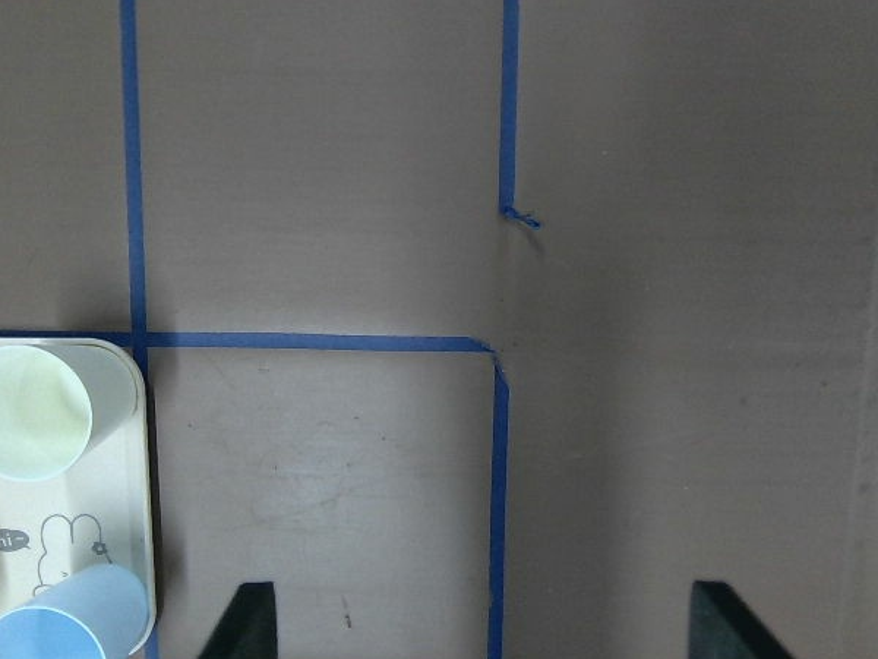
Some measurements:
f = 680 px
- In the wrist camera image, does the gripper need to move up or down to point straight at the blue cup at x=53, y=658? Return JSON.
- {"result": "down"}
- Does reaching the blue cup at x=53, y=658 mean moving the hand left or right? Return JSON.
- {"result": "left"}
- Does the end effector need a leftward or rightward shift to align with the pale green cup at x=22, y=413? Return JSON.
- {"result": "left"}
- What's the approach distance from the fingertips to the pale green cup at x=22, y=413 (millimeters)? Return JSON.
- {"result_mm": 278}
